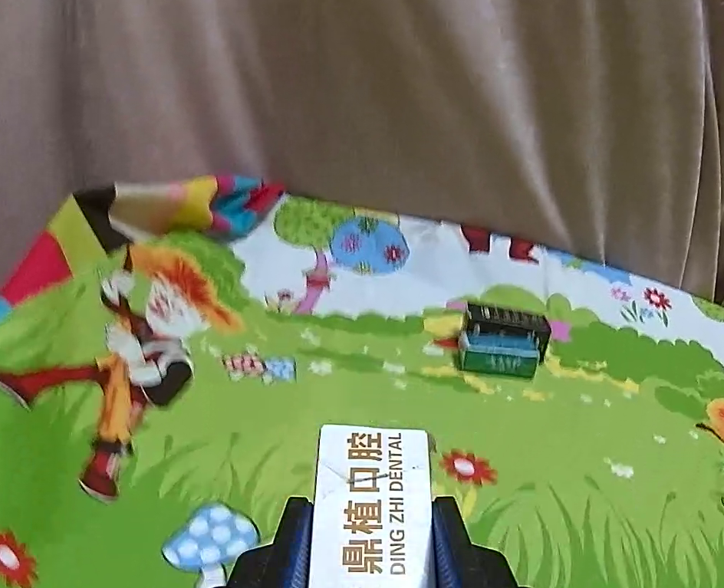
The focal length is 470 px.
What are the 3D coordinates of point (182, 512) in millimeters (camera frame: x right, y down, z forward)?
(-106, 122, 238)

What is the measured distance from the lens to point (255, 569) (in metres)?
0.08

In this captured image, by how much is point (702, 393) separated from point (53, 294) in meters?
0.63

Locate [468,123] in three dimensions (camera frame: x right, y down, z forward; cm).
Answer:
(12.2, -20.4, 52.0)

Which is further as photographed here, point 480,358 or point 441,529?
point 480,358

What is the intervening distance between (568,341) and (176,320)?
15.99 inches

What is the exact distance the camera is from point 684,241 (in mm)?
531

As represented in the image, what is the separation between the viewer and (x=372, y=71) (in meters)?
0.51

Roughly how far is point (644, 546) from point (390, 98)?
508 millimetres

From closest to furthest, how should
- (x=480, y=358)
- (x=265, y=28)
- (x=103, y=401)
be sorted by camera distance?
1. (x=103, y=401)
2. (x=480, y=358)
3. (x=265, y=28)

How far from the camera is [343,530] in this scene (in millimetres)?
97

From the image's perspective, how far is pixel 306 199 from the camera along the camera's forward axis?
0.64 metres

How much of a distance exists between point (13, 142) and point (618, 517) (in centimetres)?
77.2

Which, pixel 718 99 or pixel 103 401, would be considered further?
pixel 718 99

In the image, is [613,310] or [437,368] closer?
[437,368]

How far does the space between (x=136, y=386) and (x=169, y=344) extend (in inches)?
2.32

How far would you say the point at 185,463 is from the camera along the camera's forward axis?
0.28 meters

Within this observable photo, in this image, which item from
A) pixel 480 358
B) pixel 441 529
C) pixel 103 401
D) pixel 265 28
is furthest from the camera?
pixel 265 28

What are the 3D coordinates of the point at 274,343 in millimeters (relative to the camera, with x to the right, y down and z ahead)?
(-80, 44, 427)

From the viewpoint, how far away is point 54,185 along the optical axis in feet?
1.77

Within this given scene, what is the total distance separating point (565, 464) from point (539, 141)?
384mm

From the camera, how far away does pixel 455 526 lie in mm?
93

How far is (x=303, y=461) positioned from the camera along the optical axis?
291 millimetres
